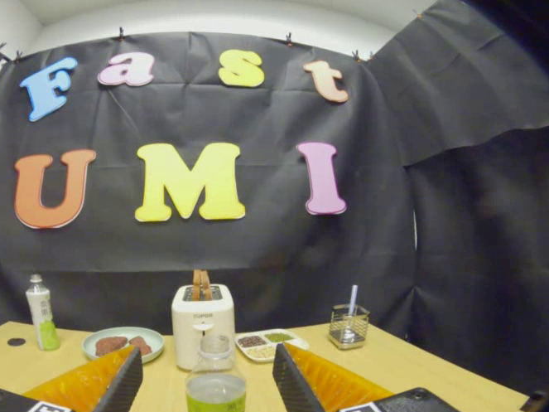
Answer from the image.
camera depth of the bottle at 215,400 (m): 0.175
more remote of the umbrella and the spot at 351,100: Umbrella not visible
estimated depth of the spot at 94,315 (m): 0.575
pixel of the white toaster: 202,316
